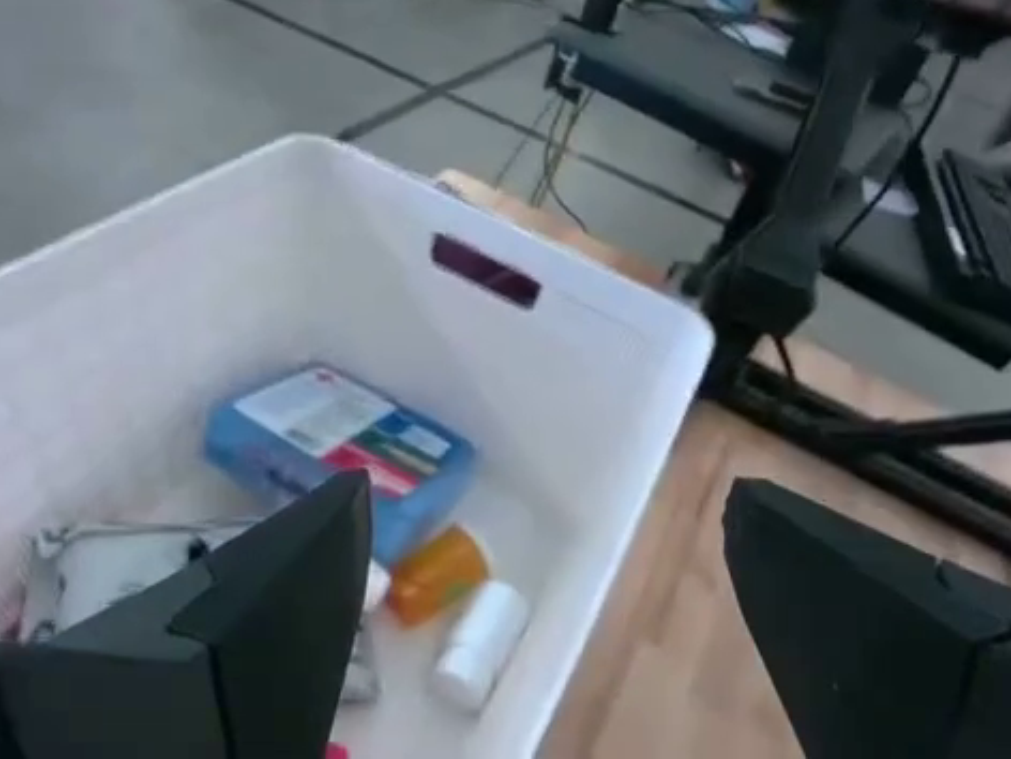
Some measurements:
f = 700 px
How wide is the white bottle located at <480, 642> where the fingers would close on it? Answer: about 3.5 cm
How long is the white bottle located at <480, 642> from one end to the other? Answer: about 7.7 cm
the depth at the blue box located at <341, 438>? Answer: about 46.1 cm
Tell me how far into the scene the orange bottle located at <438, 571> sits, measured from the camera. Answer: about 44.5 cm
